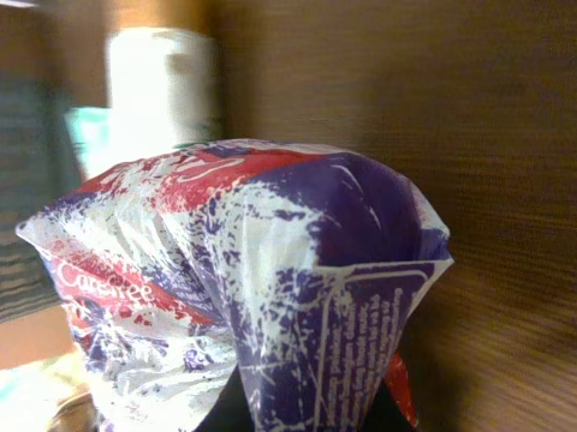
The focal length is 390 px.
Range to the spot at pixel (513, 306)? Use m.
The camera is 0.102 metres from the spot at pixel (513, 306).
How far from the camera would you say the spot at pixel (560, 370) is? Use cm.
That's 9.4 centimetres.
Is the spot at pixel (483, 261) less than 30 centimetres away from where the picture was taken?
yes
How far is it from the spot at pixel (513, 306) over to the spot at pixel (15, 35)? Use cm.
Estimated: 73.4 centimetres.
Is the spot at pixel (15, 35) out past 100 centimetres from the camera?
no
